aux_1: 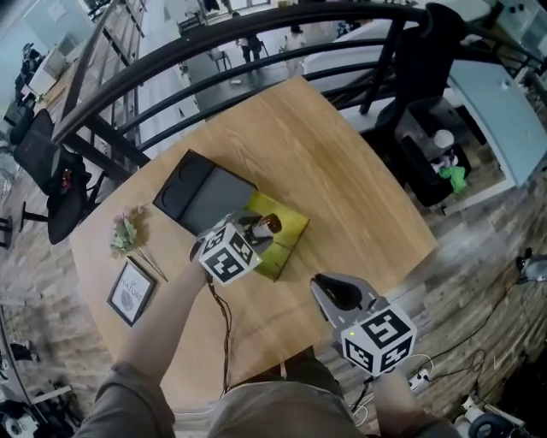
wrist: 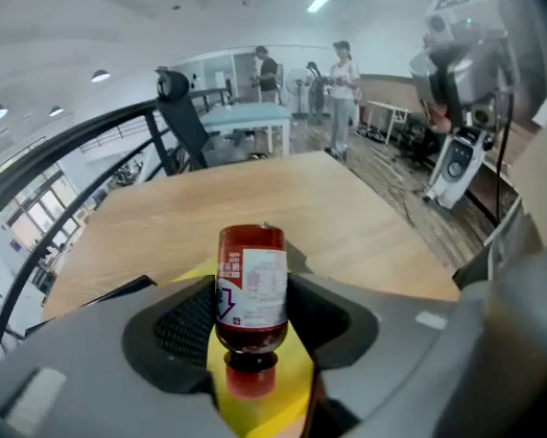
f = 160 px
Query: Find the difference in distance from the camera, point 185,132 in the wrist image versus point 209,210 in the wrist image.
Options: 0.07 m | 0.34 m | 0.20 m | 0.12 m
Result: 0.34 m
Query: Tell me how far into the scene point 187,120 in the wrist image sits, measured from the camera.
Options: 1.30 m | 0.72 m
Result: 0.72 m
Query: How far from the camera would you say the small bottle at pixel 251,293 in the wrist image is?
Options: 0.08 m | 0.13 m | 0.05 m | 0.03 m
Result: 0.08 m
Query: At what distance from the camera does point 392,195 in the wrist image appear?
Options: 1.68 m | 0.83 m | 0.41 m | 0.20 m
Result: 1.68 m
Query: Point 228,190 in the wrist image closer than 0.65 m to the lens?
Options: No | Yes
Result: Yes
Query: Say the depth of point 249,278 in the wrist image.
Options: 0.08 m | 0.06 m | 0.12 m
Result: 0.08 m
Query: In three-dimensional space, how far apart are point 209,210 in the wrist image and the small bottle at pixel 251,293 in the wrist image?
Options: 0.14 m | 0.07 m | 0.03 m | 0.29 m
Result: 0.29 m
